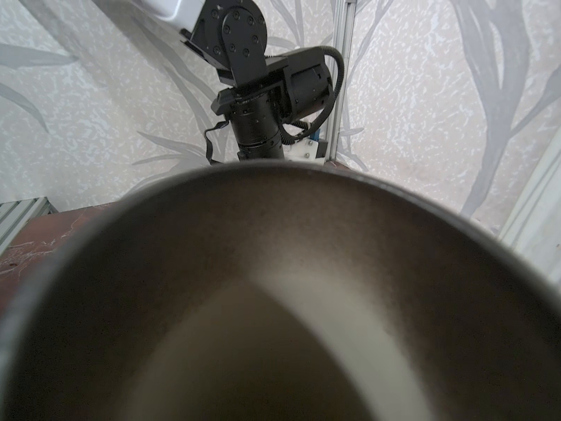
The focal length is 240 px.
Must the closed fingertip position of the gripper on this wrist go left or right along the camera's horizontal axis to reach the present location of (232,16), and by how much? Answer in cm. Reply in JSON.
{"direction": "left", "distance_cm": 3.7}

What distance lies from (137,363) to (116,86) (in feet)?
1.884

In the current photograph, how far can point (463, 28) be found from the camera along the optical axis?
405 mm

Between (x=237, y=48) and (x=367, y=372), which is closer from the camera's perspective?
(x=367, y=372)

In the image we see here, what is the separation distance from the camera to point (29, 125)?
0.436m

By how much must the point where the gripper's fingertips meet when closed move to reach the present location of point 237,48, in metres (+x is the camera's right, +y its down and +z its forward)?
(-0.035, -0.193, 0.126)

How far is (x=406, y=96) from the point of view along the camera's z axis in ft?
1.679

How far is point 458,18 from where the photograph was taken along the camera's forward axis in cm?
40.7

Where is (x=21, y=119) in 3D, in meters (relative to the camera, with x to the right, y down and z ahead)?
(-0.497, -0.164, 0.428)

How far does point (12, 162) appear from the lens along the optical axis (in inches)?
17.61

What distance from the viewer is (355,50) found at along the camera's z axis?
0.603 m

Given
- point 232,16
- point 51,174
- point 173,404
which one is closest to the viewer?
point 173,404

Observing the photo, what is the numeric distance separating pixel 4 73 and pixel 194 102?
32.2 cm

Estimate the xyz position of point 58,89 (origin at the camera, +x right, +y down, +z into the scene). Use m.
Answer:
(-0.427, -0.217, 0.432)

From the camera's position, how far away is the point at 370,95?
0.591m

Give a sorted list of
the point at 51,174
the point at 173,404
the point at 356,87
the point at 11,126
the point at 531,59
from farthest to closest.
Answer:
1. the point at 356,87
2. the point at 51,174
3. the point at 11,126
4. the point at 531,59
5. the point at 173,404

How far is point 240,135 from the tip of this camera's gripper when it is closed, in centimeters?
23.3

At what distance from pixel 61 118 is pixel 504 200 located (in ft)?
2.673

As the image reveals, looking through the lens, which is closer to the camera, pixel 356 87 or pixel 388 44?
pixel 388 44

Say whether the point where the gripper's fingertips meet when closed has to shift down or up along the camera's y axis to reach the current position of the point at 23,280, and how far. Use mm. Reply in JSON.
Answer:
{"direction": "down", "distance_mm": 39}

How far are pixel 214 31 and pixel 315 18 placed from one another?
48.6cm

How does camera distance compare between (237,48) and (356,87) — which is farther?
(356,87)

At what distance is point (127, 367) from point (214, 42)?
9.37 inches

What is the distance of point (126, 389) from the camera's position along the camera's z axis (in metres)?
0.061

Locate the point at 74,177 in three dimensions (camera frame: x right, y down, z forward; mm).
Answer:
(-458, -68, 502)

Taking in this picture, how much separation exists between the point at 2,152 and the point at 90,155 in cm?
14.3

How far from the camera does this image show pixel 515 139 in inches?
14.79
